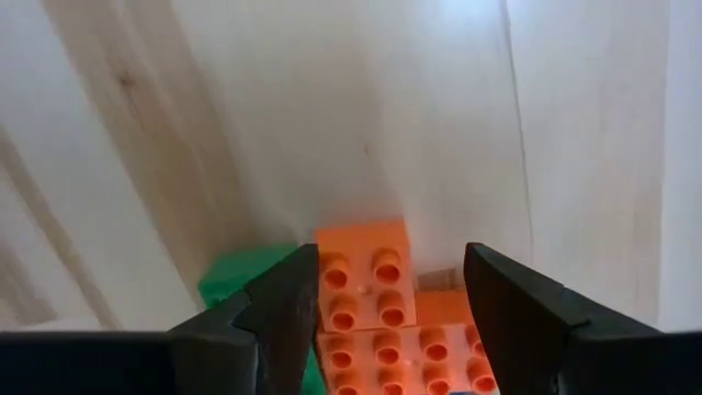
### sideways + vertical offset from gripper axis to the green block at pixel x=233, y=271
5 cm to the left, 1 cm down

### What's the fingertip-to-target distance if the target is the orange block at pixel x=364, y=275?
about 1 cm

